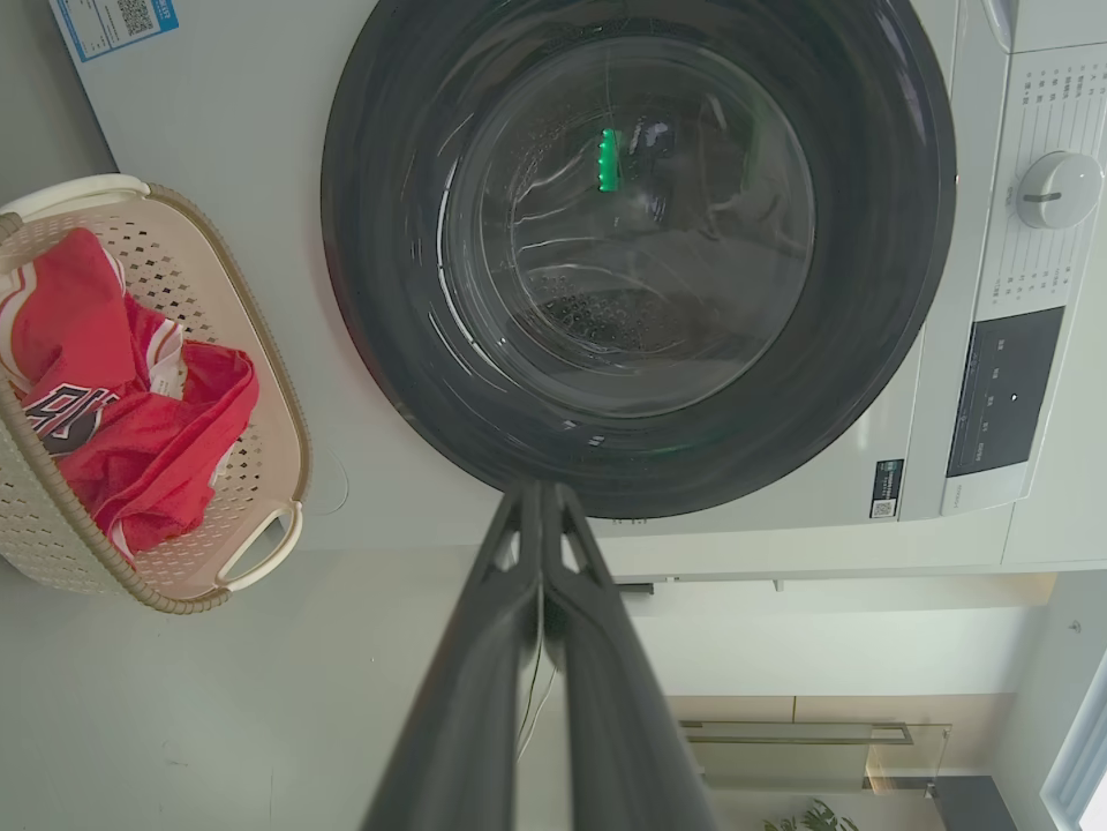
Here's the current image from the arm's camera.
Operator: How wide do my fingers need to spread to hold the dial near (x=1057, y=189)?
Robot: 0.059 meters
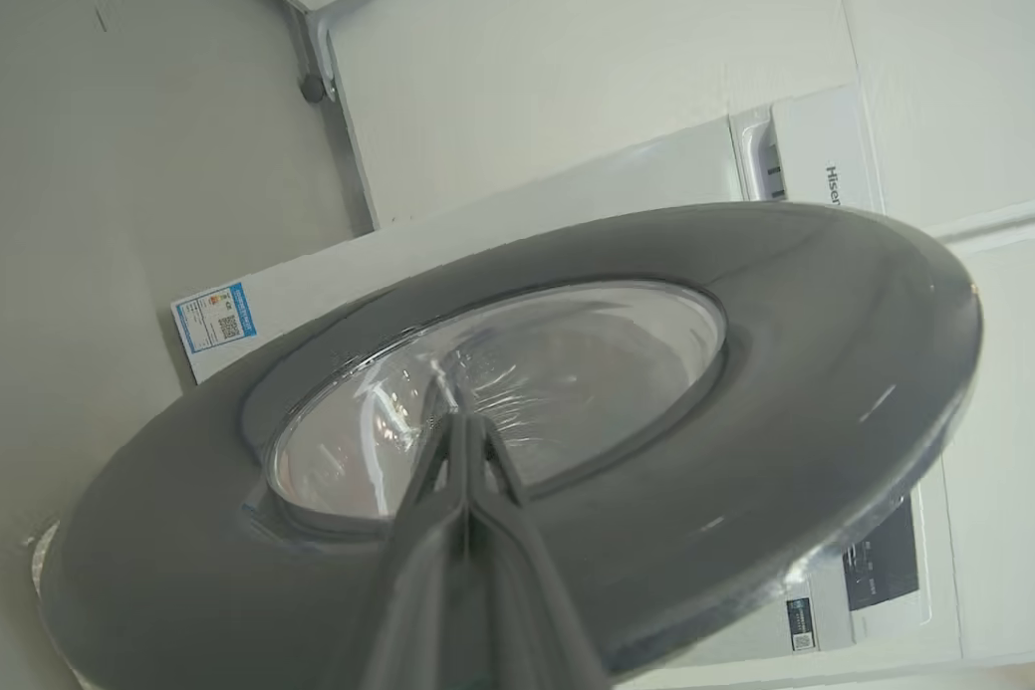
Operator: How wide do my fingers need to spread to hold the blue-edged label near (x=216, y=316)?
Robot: 0.070 meters
